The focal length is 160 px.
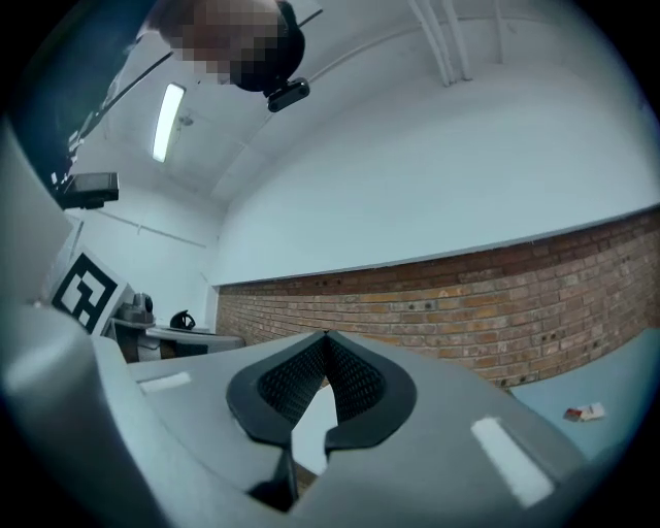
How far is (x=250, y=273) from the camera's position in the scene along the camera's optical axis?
4.748ft

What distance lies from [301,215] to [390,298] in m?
0.859

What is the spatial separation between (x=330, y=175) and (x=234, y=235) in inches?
65.26

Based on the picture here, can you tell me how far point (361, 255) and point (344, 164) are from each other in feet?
2.310

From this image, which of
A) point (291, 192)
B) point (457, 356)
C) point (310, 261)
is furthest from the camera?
point (291, 192)

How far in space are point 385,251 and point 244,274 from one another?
1415 millimetres

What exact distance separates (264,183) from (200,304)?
7.130 ft

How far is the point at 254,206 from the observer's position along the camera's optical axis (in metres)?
1.796

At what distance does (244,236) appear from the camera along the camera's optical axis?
1.740 metres

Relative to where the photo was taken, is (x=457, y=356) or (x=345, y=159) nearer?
(x=457, y=356)

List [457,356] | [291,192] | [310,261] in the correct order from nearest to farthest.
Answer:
[457,356], [310,261], [291,192]

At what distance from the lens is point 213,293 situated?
227.0 cm

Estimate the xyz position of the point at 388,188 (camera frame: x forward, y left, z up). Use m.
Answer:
(0.773, -0.320, 0.396)

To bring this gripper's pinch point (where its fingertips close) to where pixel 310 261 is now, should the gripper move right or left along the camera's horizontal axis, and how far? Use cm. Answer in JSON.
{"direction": "left", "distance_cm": 11.3}

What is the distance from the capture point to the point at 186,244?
204.3 cm

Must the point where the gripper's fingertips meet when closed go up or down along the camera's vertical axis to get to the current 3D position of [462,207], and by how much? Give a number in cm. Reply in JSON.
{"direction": "up", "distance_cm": 28.4}

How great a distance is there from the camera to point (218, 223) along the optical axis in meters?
2.522

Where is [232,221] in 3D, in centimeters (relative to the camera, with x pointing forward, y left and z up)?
(223.0, 156.8, 63.7)

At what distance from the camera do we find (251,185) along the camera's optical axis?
6.966ft

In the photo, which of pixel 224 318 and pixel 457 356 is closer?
pixel 457 356

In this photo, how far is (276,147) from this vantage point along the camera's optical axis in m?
1.664

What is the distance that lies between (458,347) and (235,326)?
217.6 cm

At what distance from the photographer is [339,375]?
0.091 metres

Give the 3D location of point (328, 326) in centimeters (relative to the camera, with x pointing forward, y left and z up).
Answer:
(96.0, 0.8, -42.7)

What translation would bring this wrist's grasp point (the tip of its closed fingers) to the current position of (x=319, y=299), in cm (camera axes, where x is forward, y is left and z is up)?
(94.9, 6.6, -21.8)

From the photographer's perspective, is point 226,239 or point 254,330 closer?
point 254,330

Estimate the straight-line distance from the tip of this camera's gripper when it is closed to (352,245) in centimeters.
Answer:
74.9
